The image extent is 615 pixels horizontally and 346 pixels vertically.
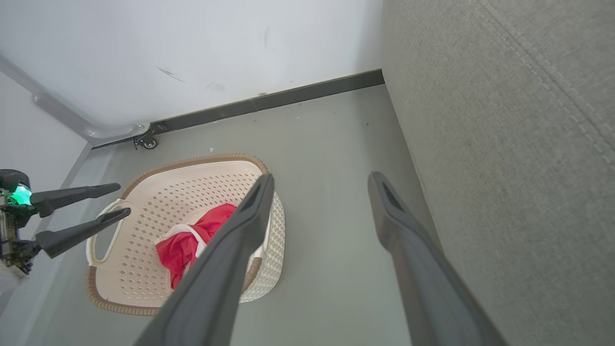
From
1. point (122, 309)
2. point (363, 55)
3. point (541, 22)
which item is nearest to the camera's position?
point (541, 22)

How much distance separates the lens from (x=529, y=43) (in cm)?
14.4

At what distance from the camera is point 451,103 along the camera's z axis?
8.07 inches

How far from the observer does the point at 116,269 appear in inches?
14.69

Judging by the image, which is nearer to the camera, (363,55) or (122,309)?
(122,309)

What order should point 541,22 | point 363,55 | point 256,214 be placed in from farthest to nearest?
point 363,55, point 541,22, point 256,214

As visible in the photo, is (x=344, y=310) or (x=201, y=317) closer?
(x=201, y=317)

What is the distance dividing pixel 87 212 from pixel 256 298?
57.9cm

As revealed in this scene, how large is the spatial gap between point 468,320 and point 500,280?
6.33 inches

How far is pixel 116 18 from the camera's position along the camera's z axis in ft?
1.463

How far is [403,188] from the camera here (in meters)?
0.457

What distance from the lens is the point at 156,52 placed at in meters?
0.512

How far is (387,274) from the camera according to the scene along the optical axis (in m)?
0.389

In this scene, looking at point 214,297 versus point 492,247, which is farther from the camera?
point 492,247

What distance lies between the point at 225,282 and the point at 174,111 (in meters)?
0.719

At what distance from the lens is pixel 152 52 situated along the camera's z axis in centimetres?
51.0

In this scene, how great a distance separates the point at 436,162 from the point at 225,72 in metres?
0.509

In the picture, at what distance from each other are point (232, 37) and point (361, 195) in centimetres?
41.8

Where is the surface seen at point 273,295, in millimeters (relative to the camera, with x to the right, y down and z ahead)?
(-59, 216, 414)

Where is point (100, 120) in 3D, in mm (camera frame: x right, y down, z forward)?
(-593, -146, 666)

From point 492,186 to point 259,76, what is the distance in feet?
1.761

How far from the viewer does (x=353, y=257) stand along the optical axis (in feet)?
1.362

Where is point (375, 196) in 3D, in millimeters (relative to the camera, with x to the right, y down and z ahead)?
(28, 10, 97)
